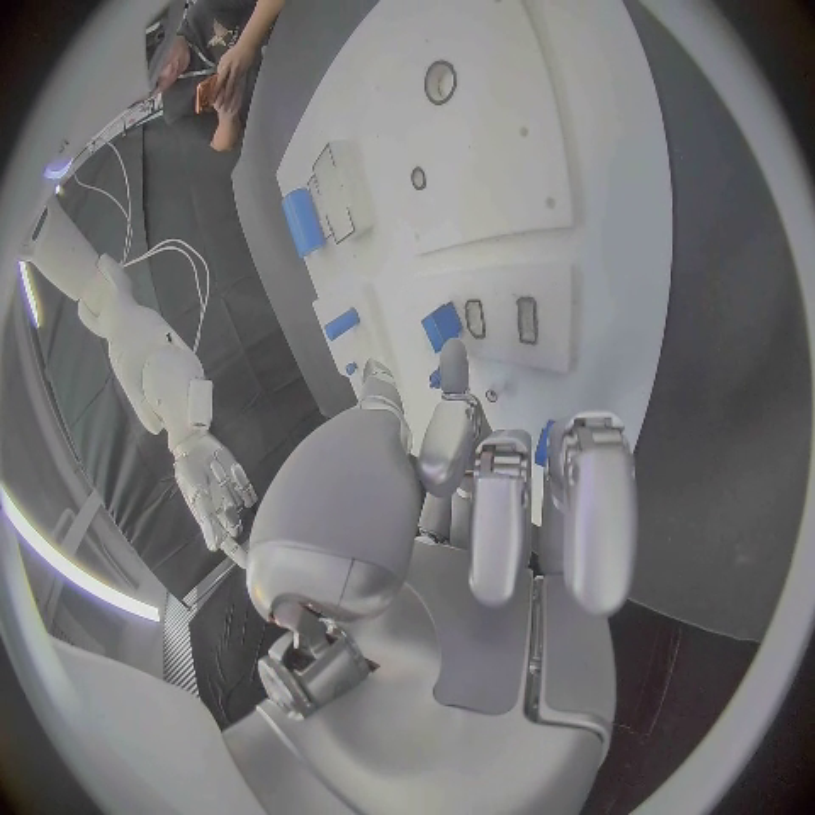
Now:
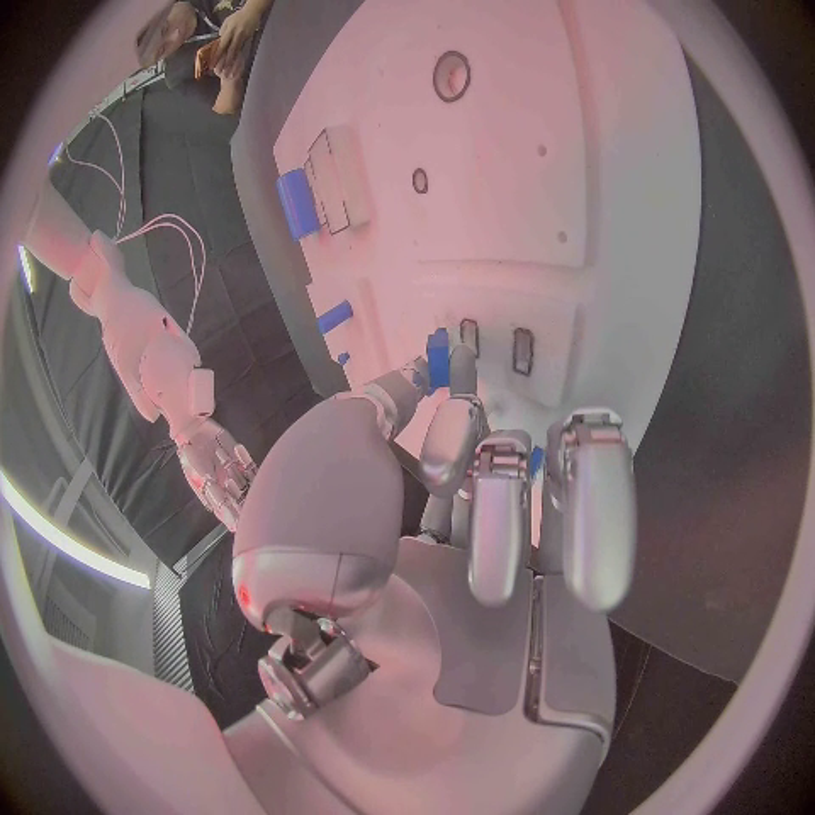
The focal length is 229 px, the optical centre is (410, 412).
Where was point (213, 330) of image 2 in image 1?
[218, 361]
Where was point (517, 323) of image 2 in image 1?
[518, 293]
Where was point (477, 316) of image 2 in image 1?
[481, 295]
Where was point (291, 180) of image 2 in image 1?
[295, 199]
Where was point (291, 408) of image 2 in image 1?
[298, 436]
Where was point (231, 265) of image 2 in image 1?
[236, 297]
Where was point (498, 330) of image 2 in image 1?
[501, 304]
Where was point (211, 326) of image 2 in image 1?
[217, 358]
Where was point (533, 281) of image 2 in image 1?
[530, 250]
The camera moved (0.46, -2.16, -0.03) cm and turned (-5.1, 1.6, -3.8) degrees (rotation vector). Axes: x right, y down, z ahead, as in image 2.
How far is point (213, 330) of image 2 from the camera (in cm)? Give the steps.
Match in image 1: (218, 361)
Lens distortion: too large to triangulate
Depth by eye: about 72.2 cm
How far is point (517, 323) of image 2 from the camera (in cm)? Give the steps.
Match in image 1: (518, 293)
Lens distortion: too large to triangulate
Depth by eye: about 11.3 cm
